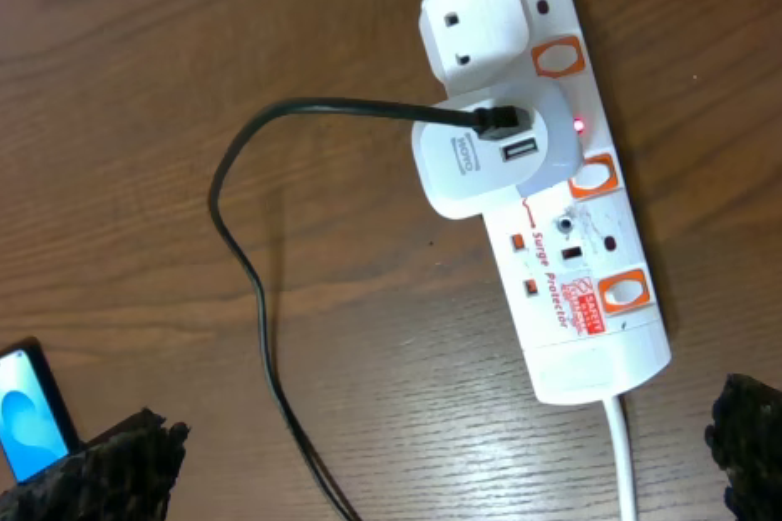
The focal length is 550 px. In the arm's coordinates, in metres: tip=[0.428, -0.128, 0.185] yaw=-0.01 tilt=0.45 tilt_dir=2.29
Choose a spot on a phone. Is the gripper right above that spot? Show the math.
Phone: pixel (14, 377)
Spot straight below the gripper: (532, 283)
Offset right in the image ~ -0.382 m
Offset up in the image ~ -0.099 m
Image right, in the arm's axes = (cos(yaw), sin(yaw)) = (cos(-0.01), sin(-0.01)) = (1.000, -0.010)
Image up, in the arm's axes = (-sin(yaw), cos(yaw)) = (0.010, 1.000)
Move = offset right * image right + offset up * image up = -0.382 * (1.000, -0.010) + (-0.099) * (0.010, 1.000) = (-0.383, -0.095) m
Target = tip + move = (0.428, -0.128) + (-0.383, -0.095) = (0.045, -0.223) m
Length of the move = sqrt((-0.383)**2 + (-0.095)**2) = 0.395 m
Lined up (within 0.02 m)? 0.395 >= 0.02, so no
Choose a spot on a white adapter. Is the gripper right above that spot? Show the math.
White adapter: pixel (498, 24)
Spot straight below the gripper: (532, 283)
Offset right in the image ~ -0.017 m
Offset up in the image ~ 0.117 m
Image right, in the arm's axes = (cos(yaw), sin(yaw)) = (cos(-0.01), sin(-0.01)) = (1.000, -0.010)
Image up, in the arm's axes = (-sin(yaw), cos(yaw)) = (0.010, 1.000)
Move = offset right * image right + offset up * image up = -0.017 * (1.000, -0.010) + 0.117 * (0.010, 1.000) = (-0.016, 0.117) m
Target = tip + move = (0.428, -0.128) + (-0.016, 0.117) = (0.412, -0.011) m
Length of the move = sqrt((-0.016)**2 + 0.117**2) = 0.118 m
Lined up (within 0.02 m)? 0.118 >= 0.02, so no
